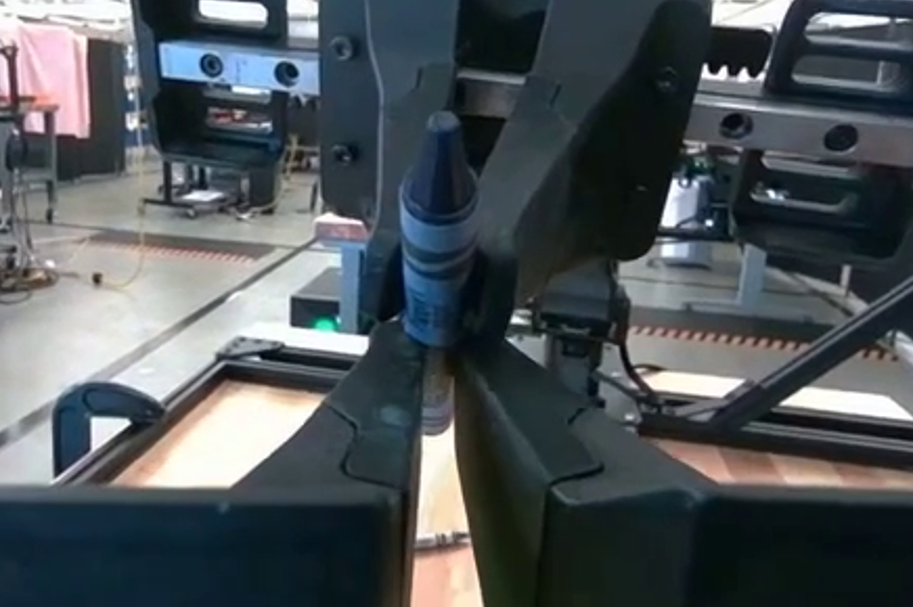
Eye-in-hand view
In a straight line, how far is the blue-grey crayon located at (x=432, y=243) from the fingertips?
3.3 cm
